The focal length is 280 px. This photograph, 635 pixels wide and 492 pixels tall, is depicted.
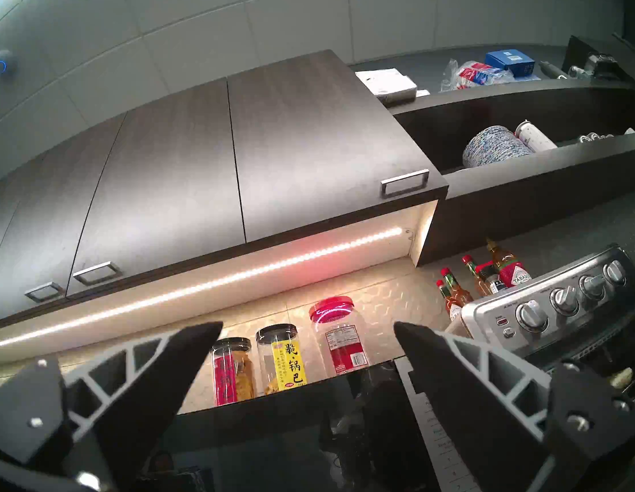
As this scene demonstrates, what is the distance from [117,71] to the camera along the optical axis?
1.41m

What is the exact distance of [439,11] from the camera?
1.60m

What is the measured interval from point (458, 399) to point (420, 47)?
2338mm

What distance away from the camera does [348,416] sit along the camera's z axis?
332mm

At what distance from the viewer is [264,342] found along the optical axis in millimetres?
596

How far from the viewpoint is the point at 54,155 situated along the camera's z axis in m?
0.97

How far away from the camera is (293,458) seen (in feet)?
1.02

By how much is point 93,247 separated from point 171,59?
4.687 ft

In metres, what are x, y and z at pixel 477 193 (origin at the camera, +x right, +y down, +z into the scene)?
(0.382, -0.127, 0.645)

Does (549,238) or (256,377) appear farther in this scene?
(549,238)

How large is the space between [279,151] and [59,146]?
108.2cm

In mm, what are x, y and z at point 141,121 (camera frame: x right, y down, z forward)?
(-662, -478, 959)

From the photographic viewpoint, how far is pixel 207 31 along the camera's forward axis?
1.41 m

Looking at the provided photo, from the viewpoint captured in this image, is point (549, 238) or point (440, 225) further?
point (549, 238)

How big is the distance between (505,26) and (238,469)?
2.88 meters

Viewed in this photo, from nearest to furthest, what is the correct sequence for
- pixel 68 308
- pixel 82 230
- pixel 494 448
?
pixel 494 448
pixel 68 308
pixel 82 230

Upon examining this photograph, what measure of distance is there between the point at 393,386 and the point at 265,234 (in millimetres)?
373

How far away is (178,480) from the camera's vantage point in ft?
0.98

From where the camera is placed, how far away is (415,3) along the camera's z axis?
1545mm

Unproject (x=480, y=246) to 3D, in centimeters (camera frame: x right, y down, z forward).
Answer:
(53.4, 0.1, 88.5)

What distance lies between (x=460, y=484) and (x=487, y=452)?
0.33m

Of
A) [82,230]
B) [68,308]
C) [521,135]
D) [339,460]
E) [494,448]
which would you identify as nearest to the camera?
[494,448]

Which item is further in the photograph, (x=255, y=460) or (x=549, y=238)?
(x=549, y=238)
